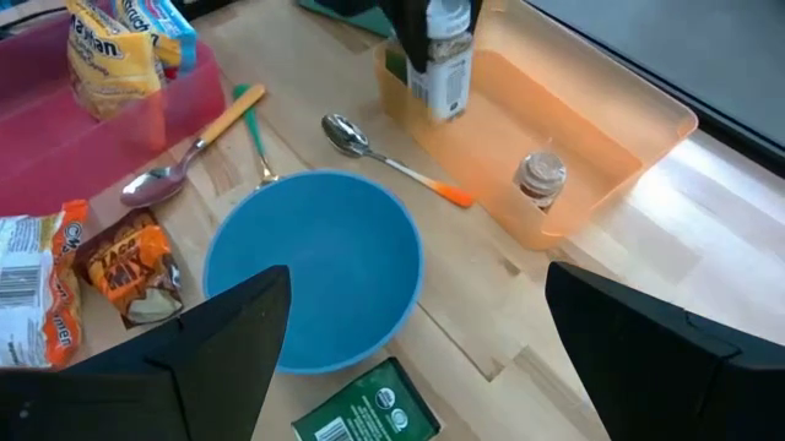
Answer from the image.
Right or left: which way to slide the gripper toward the green box @ (367, 415)? Answer: left
How much reach is still needed along the approach axis to get level with the spice jar @ (444, 64)? Answer: 0.249 m
Along the hand's own axes, what displacement gets it to the orange tray @ (589, 116)? Answer: right 0.204 m / up 0.006 m / forward 0.348 m
